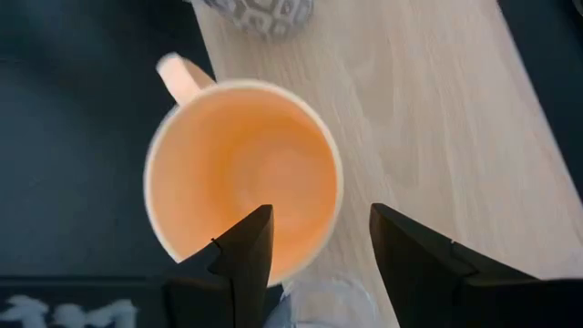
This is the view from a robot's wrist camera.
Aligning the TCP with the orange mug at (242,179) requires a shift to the left.
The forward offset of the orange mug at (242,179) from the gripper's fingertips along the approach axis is seventy-four millimetres.
